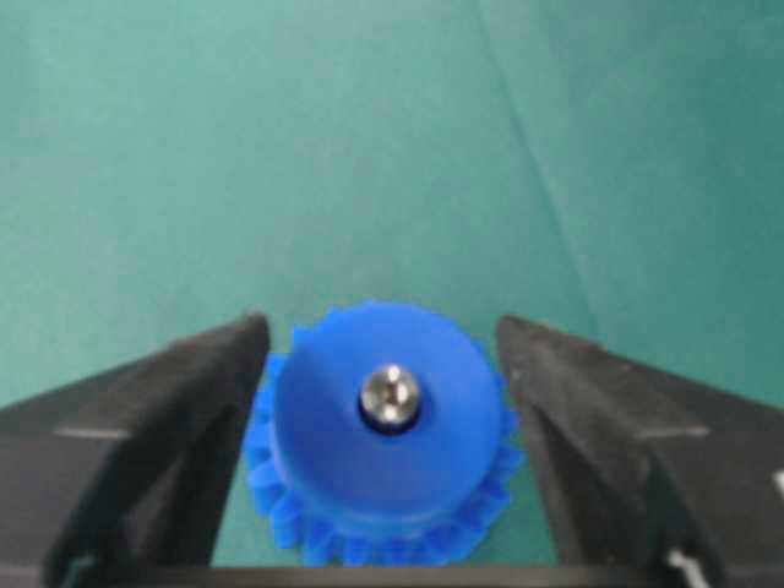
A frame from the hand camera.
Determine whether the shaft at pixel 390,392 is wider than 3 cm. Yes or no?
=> no
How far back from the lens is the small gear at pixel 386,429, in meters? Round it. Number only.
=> 0.16
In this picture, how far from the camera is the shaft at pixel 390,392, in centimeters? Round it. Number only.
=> 16
